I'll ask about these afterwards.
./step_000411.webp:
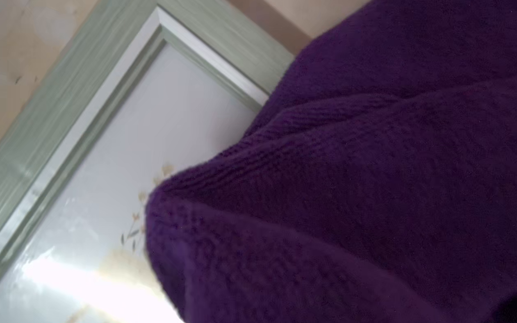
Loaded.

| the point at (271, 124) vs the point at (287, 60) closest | the point at (271, 124) |
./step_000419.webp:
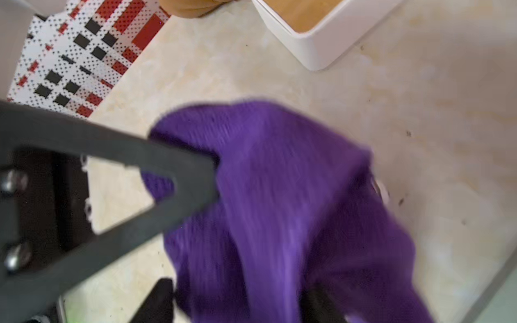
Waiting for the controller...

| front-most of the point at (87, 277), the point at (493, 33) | the point at (87, 277) |
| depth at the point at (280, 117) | 9.0 cm |
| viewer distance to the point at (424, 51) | 27.6 cm |
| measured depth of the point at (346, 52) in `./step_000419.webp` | 30.8 cm |
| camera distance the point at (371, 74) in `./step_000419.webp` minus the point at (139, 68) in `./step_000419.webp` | -17.5 cm |
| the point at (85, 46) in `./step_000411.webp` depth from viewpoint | 11.4 cm |
